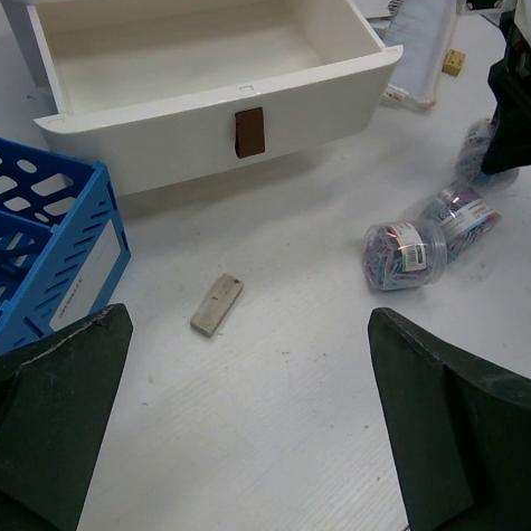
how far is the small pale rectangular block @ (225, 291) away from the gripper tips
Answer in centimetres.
22.9
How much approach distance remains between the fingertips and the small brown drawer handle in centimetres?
19.2
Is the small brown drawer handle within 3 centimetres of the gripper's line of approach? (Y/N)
N
